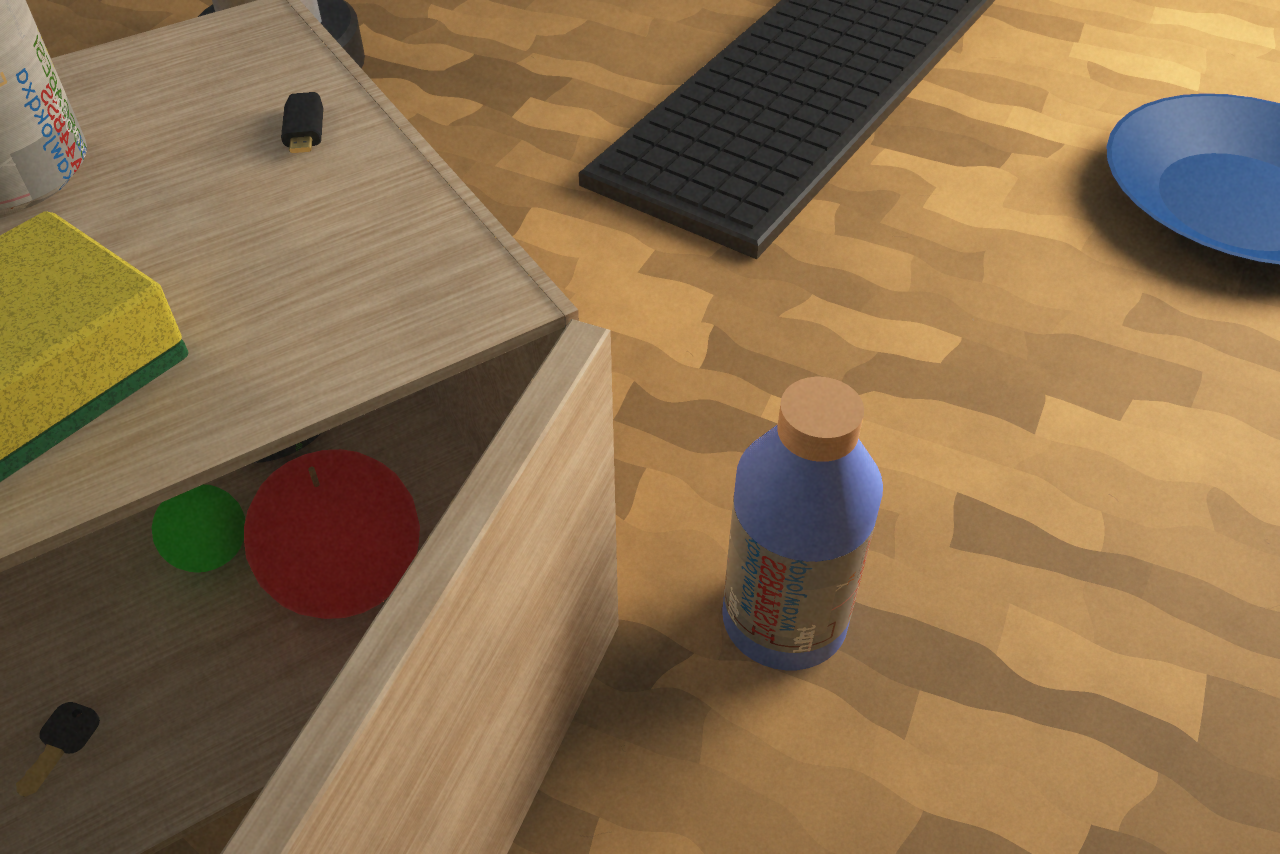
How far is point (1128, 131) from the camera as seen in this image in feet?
2.38

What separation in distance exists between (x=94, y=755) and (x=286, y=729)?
77 millimetres

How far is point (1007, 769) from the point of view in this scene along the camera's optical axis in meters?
0.46

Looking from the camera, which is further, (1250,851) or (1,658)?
(1,658)

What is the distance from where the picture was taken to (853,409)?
1.332ft

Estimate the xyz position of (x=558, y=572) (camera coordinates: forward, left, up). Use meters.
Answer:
(0.392, 0.028, -0.050)

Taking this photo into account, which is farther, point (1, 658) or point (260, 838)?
point (1, 658)

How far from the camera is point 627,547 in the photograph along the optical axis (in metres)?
0.54

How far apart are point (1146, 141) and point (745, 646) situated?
0.46 m

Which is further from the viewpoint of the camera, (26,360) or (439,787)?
(439,787)

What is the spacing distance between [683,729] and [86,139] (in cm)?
33.5

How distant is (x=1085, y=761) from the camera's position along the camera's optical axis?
0.46 m

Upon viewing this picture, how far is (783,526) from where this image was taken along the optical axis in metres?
0.42

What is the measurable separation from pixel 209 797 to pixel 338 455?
14.6 cm

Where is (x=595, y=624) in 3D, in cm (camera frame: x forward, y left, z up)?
(46.3, 1.8, -8.1)

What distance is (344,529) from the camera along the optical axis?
1.508 feet

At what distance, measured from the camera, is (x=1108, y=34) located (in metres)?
0.85
